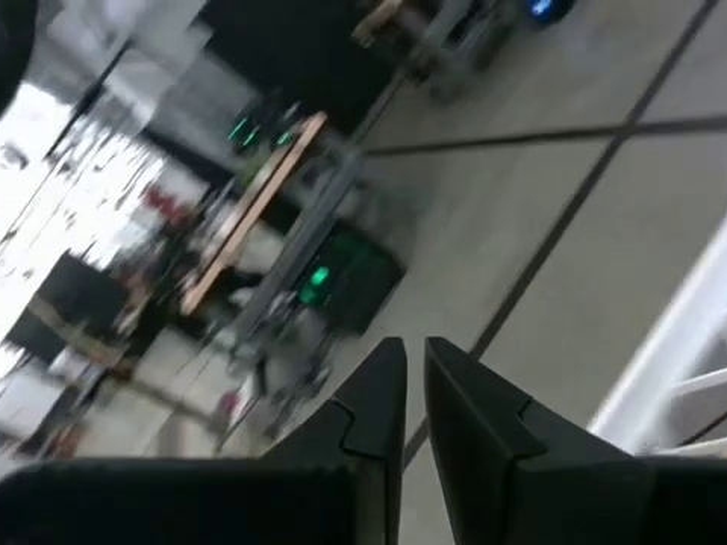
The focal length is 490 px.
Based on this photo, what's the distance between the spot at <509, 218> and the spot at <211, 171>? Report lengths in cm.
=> 259.3cm
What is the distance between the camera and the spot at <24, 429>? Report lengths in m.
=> 3.837m
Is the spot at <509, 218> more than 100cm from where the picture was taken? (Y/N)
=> Y
